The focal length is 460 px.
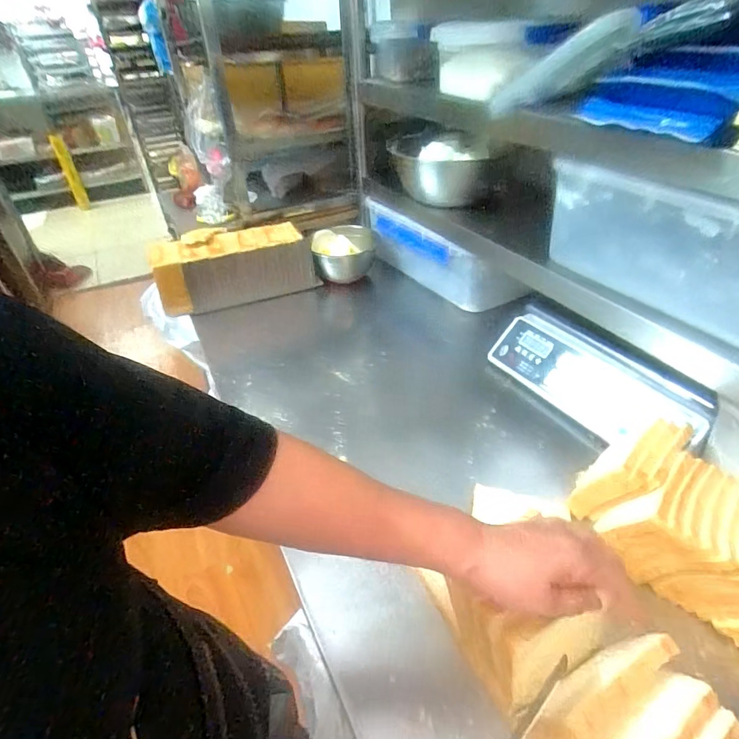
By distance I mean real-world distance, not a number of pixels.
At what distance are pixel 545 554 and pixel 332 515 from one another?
0.16 m

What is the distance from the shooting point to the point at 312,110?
1.42 m

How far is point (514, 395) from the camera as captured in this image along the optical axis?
0.76m

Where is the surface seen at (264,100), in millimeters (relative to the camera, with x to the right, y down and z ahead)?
(-317, -812, 1379)

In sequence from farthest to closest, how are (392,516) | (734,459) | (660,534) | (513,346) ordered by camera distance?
(513,346)
(734,459)
(660,534)
(392,516)

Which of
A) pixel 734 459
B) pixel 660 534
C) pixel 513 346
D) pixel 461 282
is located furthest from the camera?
pixel 461 282

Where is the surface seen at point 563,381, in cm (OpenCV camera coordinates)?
(31.4, 2.0, 73.9)

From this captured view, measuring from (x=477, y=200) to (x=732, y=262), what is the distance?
1.706 feet

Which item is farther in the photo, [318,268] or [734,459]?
[318,268]

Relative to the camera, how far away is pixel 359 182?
1.19 metres

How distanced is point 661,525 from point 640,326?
272 mm

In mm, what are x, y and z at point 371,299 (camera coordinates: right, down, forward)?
(5, -161, 1050)

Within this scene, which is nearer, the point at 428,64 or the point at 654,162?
the point at 654,162

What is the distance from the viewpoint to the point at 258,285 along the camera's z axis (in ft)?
3.29

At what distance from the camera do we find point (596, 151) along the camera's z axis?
55.4 cm

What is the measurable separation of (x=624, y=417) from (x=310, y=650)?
56.9 cm

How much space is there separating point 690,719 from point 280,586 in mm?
1203

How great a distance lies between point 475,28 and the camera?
0.66 metres

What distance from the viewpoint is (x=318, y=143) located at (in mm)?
1126

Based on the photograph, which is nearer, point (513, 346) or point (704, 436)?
point (704, 436)

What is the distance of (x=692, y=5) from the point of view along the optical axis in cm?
41.9

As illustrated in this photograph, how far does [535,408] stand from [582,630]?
1.210 feet

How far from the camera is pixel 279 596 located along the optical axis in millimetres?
1348
